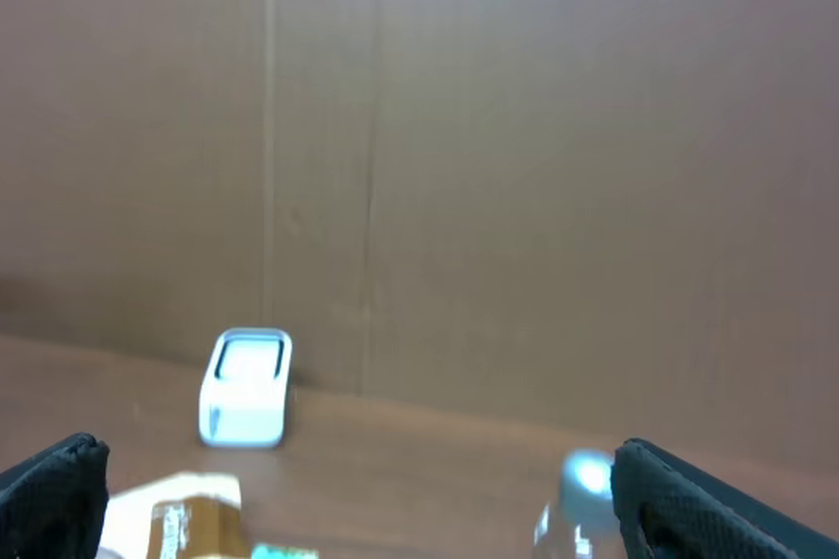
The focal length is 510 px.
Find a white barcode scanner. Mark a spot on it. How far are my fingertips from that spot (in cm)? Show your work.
Where the fingertips would meet: pixel (370, 462), depth ~ 9.5 cm
White barcode scanner: pixel (246, 379), depth ~ 54.9 cm
Ahead = object depth - fingertip depth = 54.9 - 9.5 = 45.4 cm
Right of the fingertips ~ -13.6 cm
Down from the fingertips ~ 7.6 cm
Total distance = sqrt(ahead**2 + right**2 + down**2) = sqrt(45.4**2 + (-13.6)**2 + 7.6**2) = 48.0 cm
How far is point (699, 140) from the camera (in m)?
0.51
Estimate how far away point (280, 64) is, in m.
0.61
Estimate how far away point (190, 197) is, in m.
0.69
